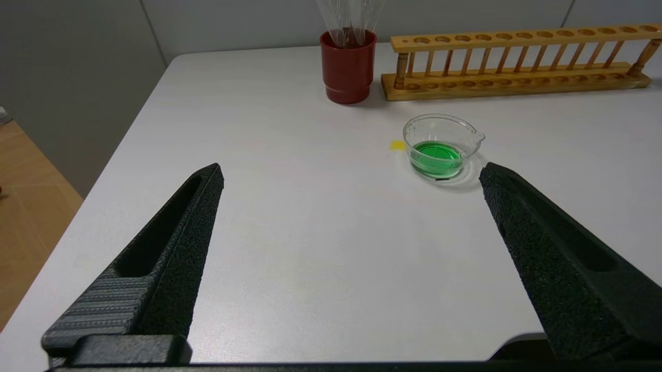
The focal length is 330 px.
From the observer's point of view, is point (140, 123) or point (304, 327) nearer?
point (304, 327)

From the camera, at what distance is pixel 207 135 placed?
472 mm

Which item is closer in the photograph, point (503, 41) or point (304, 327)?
point (304, 327)

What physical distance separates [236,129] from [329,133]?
135 millimetres

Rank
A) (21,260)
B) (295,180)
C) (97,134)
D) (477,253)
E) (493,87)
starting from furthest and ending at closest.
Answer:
(21,260)
(97,134)
(493,87)
(295,180)
(477,253)

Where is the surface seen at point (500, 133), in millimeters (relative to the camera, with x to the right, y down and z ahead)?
(230, -67, 442)

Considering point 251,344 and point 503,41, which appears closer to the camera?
point 251,344

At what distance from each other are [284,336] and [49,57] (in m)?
0.790

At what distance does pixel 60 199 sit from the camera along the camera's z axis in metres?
1.484

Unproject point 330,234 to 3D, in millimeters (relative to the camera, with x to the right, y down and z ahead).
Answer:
(3, 52, 342)

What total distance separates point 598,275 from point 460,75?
1.684 feet

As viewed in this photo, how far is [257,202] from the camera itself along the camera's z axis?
1.243ft

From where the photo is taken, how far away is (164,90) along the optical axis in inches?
22.30

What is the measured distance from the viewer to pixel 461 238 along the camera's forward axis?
33.1 centimetres

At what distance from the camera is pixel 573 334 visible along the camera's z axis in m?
0.076

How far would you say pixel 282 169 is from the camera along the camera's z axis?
0.415 meters

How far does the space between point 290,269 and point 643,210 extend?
0.370 metres

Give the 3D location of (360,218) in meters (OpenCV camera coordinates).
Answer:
(0.035, 0.037, 0.355)

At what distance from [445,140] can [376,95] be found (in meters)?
0.142

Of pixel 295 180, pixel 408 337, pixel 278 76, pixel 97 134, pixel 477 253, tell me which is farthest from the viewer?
pixel 97 134

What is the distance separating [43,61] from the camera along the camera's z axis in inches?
27.46

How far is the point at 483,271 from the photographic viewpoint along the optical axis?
0.304m

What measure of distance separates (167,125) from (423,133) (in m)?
0.366
